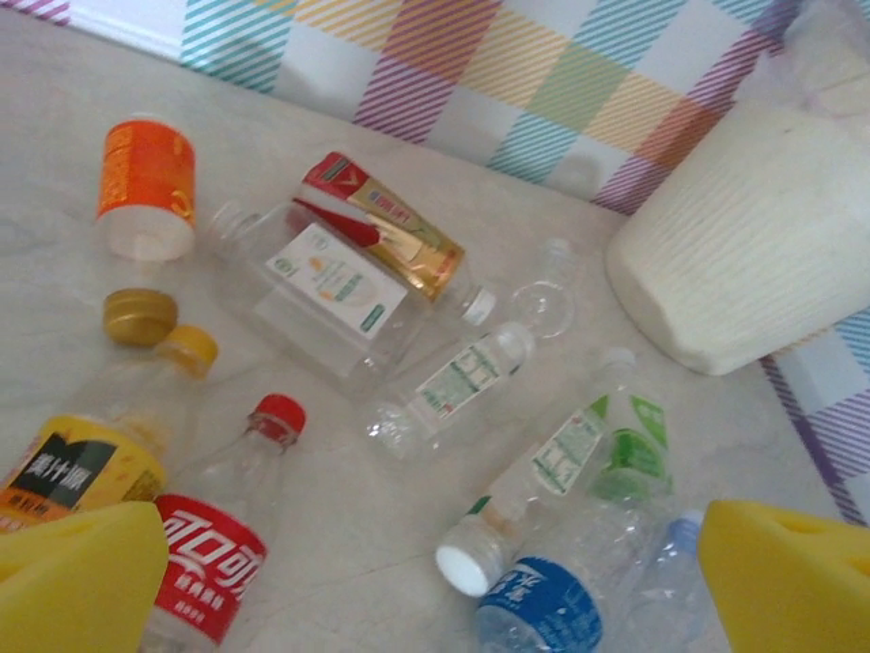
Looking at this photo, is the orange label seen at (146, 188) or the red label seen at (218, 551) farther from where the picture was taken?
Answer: The orange label
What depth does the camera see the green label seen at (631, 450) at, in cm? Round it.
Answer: 41 centimetres
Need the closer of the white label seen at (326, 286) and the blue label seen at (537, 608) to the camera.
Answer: The blue label
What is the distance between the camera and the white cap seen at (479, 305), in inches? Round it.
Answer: 17 inches
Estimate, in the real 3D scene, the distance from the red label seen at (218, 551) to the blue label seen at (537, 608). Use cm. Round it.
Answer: 17 centimetres
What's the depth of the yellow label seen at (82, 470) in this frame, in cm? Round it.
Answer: 23 centimetres
